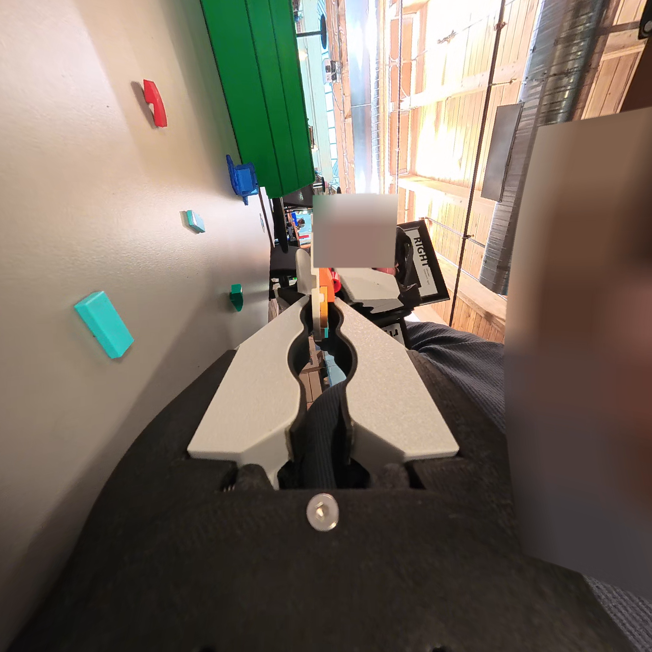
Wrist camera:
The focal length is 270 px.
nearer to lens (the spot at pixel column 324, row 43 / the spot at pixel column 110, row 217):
the spot at pixel column 110, row 217
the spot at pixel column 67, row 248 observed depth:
6.6 centimeters
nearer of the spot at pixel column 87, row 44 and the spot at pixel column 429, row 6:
the spot at pixel column 87, row 44
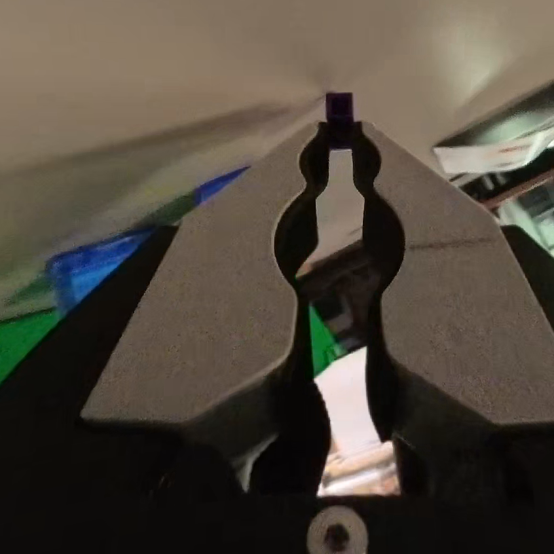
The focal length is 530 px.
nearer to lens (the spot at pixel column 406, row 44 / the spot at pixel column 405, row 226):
the spot at pixel column 405, row 226
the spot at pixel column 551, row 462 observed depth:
6.2 centimeters
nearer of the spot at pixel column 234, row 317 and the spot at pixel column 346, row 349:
the spot at pixel column 234, row 317
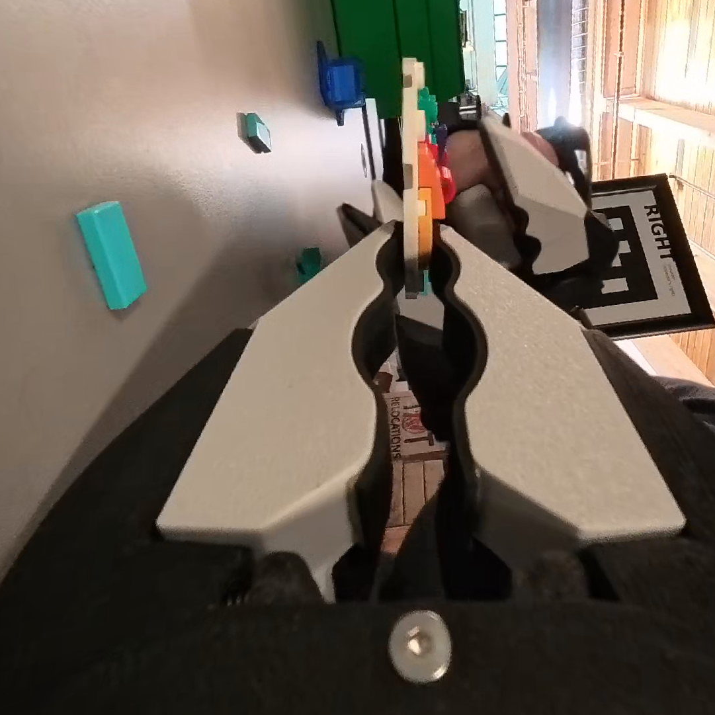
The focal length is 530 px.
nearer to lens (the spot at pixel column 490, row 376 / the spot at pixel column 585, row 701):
the spot at pixel column 585, row 701
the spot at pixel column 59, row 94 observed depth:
8.1 centimeters
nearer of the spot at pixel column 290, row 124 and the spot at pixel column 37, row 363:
the spot at pixel column 37, row 363
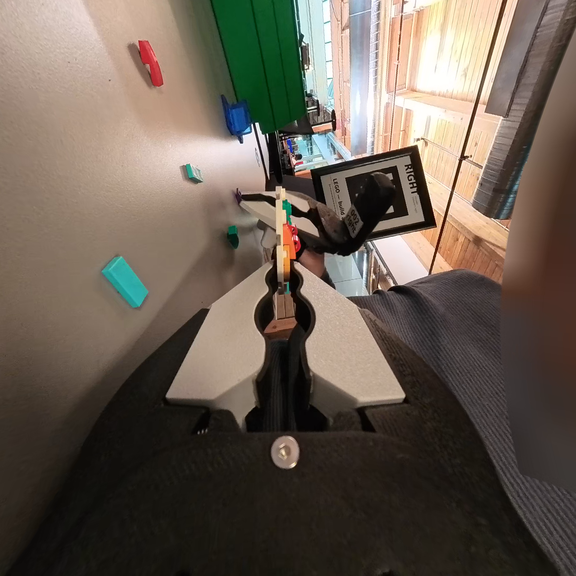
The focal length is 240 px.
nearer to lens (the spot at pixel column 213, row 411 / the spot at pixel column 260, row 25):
the spot at pixel column 213, row 411
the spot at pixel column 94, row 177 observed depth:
7.8 centimeters
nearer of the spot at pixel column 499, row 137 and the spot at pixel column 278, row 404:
the spot at pixel column 278, row 404
